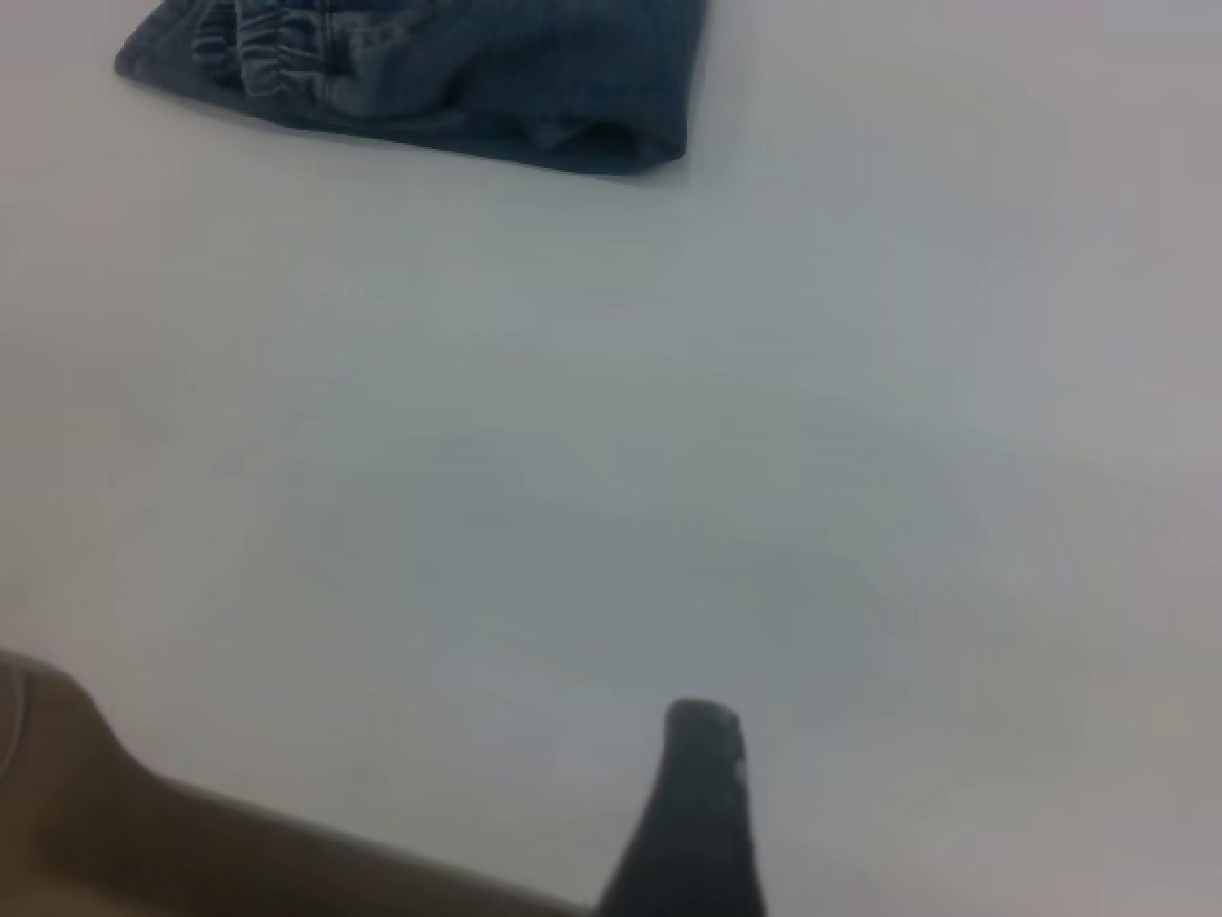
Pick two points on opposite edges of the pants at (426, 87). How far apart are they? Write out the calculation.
Physical size ≈ 23.7 cm
Endpoints: (159, 87), (690, 87)
Apparent size = 690 − 159 = 531 px
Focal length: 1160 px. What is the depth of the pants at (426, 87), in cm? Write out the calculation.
Distance from the camera = focal length × physical size / apparent size = 1160 × 23.7 / 531 = 51.8 cm
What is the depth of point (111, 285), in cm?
47.9
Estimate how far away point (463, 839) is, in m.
0.371
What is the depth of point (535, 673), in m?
0.398
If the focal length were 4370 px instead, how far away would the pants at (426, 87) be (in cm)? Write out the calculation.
Distance from the camera = focal length × physical size / apparent size = 4370 × 23.7 / 531 = 195.0 cm
